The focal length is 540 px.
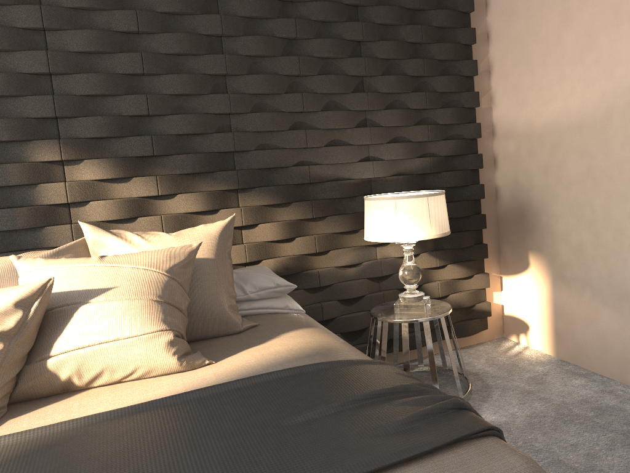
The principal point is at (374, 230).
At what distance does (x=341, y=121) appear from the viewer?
122 inches

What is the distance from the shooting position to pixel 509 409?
8.89ft

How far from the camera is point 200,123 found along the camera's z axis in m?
2.77

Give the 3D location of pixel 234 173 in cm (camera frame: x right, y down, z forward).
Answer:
(-74, -30, 286)

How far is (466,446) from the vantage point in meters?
1.28

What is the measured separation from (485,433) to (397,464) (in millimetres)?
254

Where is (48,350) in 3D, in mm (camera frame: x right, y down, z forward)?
(-998, 364, 1655)

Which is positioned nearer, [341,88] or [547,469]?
[547,469]

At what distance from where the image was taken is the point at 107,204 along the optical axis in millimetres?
2609

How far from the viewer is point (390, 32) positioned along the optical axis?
128 inches

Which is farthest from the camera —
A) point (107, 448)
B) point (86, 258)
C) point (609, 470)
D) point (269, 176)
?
point (269, 176)

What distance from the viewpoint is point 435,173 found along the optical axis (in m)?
3.44

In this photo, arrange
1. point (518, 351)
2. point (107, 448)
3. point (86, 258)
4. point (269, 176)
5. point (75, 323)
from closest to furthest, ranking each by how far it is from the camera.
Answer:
1. point (107, 448)
2. point (75, 323)
3. point (86, 258)
4. point (269, 176)
5. point (518, 351)

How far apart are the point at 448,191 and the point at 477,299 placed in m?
0.75

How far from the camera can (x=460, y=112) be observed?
11.3ft

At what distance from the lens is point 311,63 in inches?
119

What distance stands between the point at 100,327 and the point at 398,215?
1.44 m

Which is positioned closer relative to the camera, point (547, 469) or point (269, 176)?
point (547, 469)

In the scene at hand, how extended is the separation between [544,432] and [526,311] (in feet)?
3.93

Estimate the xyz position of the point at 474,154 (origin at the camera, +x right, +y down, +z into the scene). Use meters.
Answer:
(0.65, -0.50, 3.53)

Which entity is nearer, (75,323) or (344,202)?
(75,323)

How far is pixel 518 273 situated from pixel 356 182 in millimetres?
1278

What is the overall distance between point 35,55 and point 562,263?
2.93m
